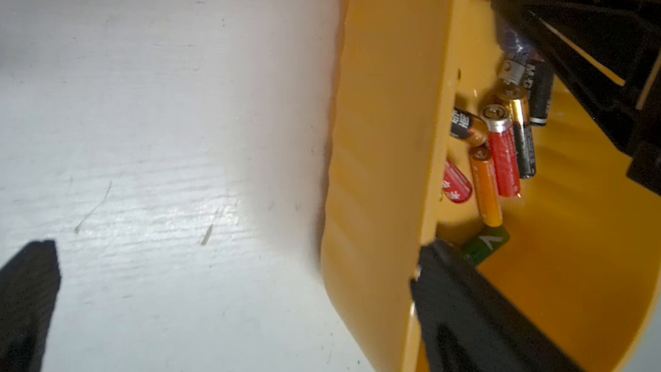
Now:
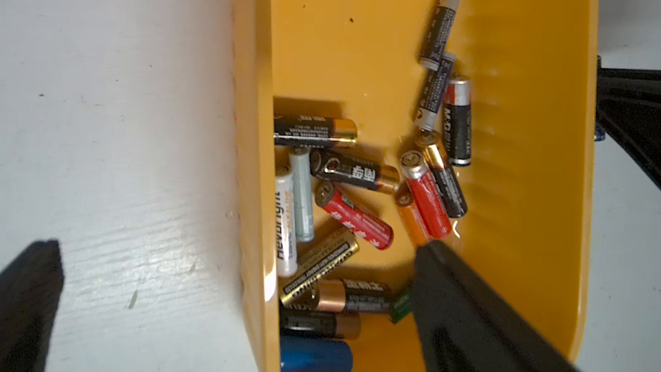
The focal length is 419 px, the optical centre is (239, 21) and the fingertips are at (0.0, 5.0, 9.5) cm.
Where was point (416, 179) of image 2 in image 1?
[499, 134]
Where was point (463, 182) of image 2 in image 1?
[536, 143]
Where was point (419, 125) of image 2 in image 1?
[505, 78]
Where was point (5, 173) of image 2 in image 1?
[87, 68]
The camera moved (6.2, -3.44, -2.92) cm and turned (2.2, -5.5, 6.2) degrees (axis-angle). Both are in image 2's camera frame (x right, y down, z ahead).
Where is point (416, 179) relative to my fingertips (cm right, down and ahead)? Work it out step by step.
In image 1: (499, 134)
Lens distortion: small
Without the rotation = (499, 134) rotated by (-2.2, 5.5, -6.2) degrees = (574, 127)
Parallax in x = 574 - 416 = 158 px
Pixels from centre = 574 - 239 = 335 px
Depth = (focal length × move right - pixels from centre × move ahead) / parallax = (419 × 6.2 - 335 × (-2.92)) / 158 = (2597.8 - (-978.2)) / 158 = 3576 / 158 = 22.6 cm
Right of the camera ≈ 9.6 cm
Down from the camera ≈ 8.1 cm
Offset = (right, down, depth) - fingertips = (9.6, 8.1, 22.6) - (0.0, 5.0, 9.5) = (9.6, 3.1, 13.1) cm
Between the fingers? no
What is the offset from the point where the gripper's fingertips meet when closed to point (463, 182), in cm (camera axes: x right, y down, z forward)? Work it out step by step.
In image 1: (536, 143)
Lens distortion: small
Without the rotation = (536, 143) rotated by (-2.2, 5.5, -6.2) degrees = (619, 133)
Parallax in x = 619 - 463 = 156 px
Pixels from centre = 619 - 239 = 380 px
Depth = (focal length × move right - pixels from centre × move ahead) / parallax = (419 × 6.2 - 380 × (-2.92)) / 156 = (2597.8 - (-1109.6)) / 156 = 3707.4 / 156 = 23.8 cm
Right of the camera ≈ 12.8 cm
Down from the camera ≈ 8.6 cm
Offset = (right, down, depth) - fingertips = (12.8, 8.6, 23.8) - (0.0, 5.0, 9.5) = (12.8, 3.6, 14.3) cm
Between the fingers? no
